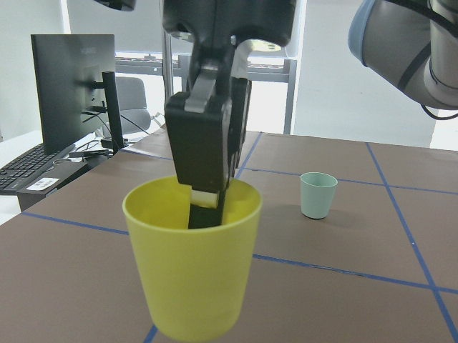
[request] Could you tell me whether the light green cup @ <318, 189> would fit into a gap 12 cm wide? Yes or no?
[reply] yes
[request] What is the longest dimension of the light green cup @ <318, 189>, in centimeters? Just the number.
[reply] 10.5
